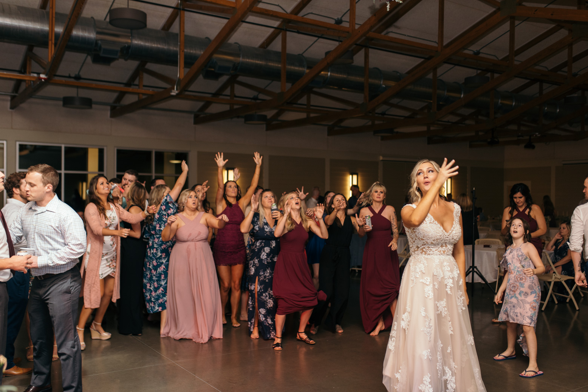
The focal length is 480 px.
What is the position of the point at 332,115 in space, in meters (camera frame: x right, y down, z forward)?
(0.84, -1.76, 10.43)

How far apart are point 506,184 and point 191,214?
16.3m

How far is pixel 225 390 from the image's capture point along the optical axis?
3.53 meters

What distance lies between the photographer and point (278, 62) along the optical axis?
867cm

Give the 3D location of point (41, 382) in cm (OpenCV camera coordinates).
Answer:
(-180, 133, 341)

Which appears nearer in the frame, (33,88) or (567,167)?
(33,88)

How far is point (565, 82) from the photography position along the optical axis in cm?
1080

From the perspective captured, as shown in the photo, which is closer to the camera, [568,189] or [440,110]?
[440,110]

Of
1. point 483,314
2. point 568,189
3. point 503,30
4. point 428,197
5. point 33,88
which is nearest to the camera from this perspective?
point 428,197

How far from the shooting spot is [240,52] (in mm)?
8240

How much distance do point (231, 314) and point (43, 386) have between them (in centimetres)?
241

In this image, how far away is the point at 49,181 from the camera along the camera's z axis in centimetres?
315

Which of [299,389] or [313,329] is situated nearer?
[299,389]

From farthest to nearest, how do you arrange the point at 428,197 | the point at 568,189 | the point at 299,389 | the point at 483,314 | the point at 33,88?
the point at 568,189 → the point at 33,88 → the point at 483,314 → the point at 299,389 → the point at 428,197

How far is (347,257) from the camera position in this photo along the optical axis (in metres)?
5.25

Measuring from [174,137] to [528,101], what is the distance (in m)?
9.01

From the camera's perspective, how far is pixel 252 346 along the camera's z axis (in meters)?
4.64

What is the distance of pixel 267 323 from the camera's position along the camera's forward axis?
15.9 ft

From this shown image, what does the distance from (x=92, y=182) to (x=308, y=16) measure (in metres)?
5.89

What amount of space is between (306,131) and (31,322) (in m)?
11.4

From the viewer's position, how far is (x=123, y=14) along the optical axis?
19.0 ft

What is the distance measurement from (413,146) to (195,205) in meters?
12.6

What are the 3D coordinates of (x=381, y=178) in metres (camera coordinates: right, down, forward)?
(2.82, -0.56, 15.48)
